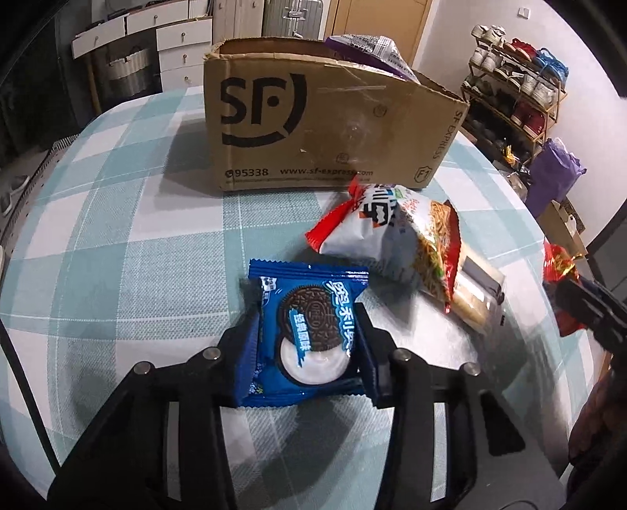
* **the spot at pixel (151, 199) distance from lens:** 19 cm
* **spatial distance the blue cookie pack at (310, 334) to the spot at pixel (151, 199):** 19 cm
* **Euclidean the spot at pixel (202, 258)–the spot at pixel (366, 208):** 12 cm
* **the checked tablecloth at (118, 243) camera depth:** 16 cm
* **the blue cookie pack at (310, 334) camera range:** 10 cm
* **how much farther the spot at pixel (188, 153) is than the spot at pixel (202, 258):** 7 cm
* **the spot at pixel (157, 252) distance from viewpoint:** 16 cm
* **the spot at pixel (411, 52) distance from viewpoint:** 194 cm
